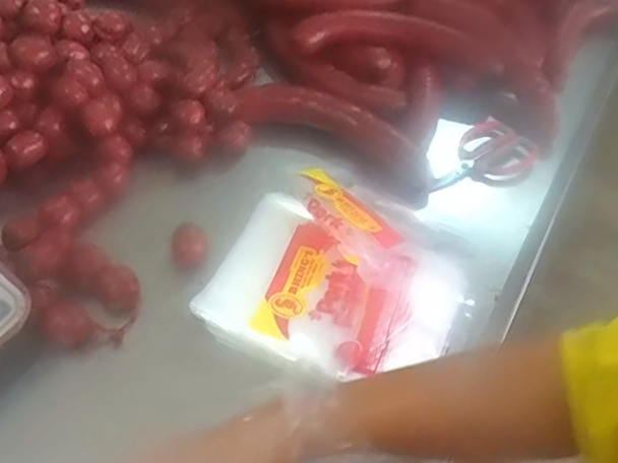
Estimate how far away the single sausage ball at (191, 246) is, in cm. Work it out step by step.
Endpoints: (189, 222), (189, 269)
True size: about 4.2 cm
Apparent size = 269 - 222 = 47 px
Focal length: about 580 px
Distance = focal length * true size / apparent size = 580 * 4.2 / 47 = 51.8 cm
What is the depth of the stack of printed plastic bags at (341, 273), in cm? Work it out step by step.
Endpoints: (248, 222), (441, 354)
True size: about 20.7 cm
Apparent size = sqrt((441 - 248)^2 + (354 - 222)^2) = 234 px
Distance = focal length * true size / apparent size = 580 * 20.7 / 234 = 51.3 cm
